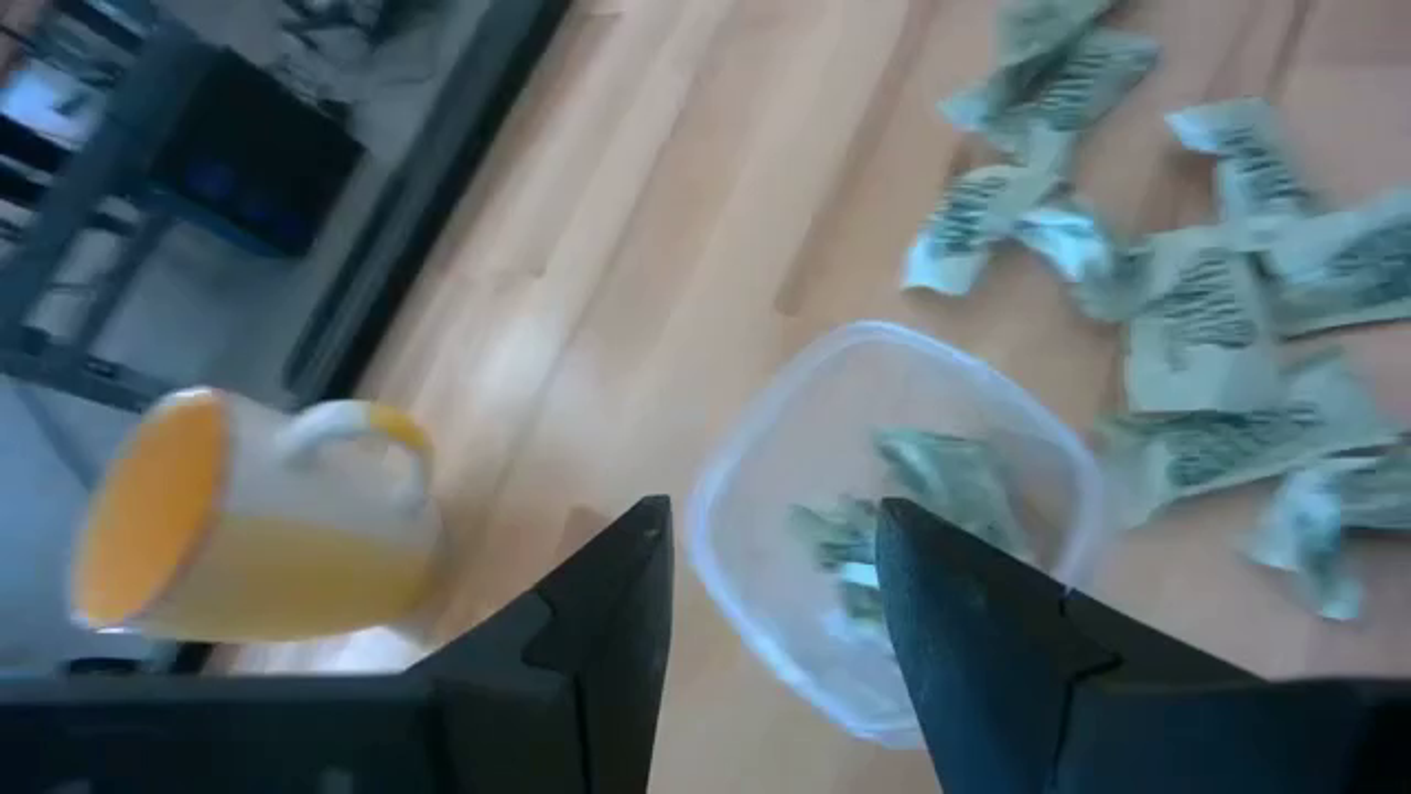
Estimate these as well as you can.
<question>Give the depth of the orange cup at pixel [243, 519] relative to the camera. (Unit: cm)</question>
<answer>22.4 cm</answer>
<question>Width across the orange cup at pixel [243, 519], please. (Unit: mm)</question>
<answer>83 mm</answer>
